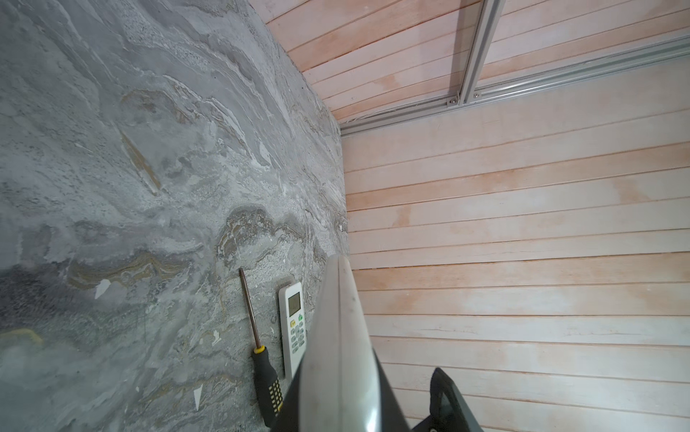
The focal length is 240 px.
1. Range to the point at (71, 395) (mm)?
152 mm
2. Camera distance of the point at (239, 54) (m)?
0.337 m
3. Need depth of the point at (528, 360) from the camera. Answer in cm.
65.1 cm
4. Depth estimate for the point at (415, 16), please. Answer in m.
0.465 m
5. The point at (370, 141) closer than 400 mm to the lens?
nope
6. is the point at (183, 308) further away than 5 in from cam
yep
